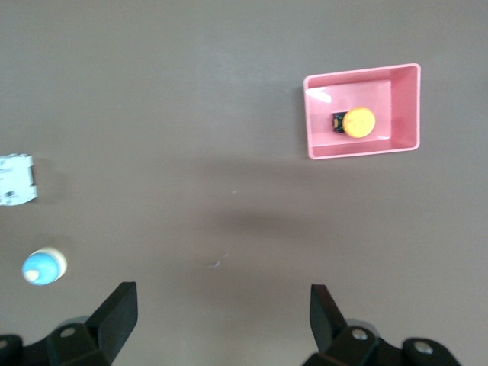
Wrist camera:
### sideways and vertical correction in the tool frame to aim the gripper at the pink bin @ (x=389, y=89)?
229 millimetres right / 169 millimetres up.

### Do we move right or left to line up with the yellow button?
Right.

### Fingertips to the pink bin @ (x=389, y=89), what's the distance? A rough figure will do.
Roughly 410 millimetres.

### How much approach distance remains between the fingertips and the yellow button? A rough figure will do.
Roughly 225 millimetres.

